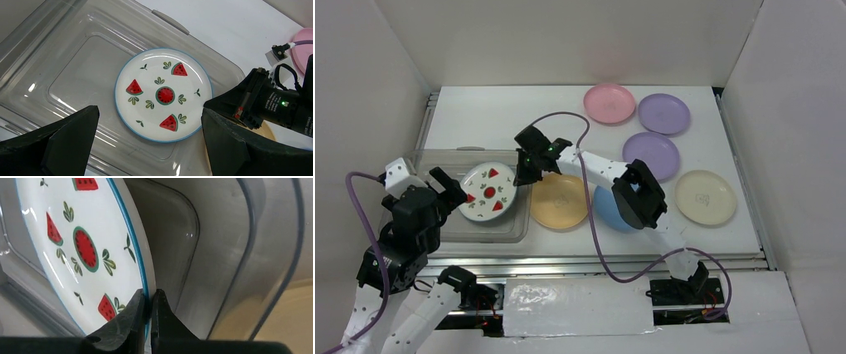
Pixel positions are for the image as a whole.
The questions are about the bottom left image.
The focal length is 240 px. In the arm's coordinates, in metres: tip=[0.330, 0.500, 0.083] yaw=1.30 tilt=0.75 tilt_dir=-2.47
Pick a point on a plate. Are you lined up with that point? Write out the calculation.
Plate: at (75, 236)
Spot straight below the gripper: (196, 263)
Offset right in the picture: about -0.104 m
Offset up in the picture: about 0.011 m
Picture right, in the arm's axes = (cos(yaw), sin(yaw)) = (cos(1.30), sin(1.30)) = (0.267, 0.964)
Picture up, in the arm's axes = (-sin(yaw), cos(yaw)) = (-0.964, 0.267)
Move = offset right * picture right + offset up * picture up = -0.104 * (0.267, 0.964) + 0.011 * (-0.964, 0.267) = (-0.038, -0.097) m
Goal = tip + move = (0.330, 0.500) + (-0.038, -0.097) = (0.292, 0.403) m
Length of the move = sqrt((-0.038)^2 + (-0.097)^2) = 0.104 m
Lined up (within 0.02 m)? 0.104 >= 0.02, so no
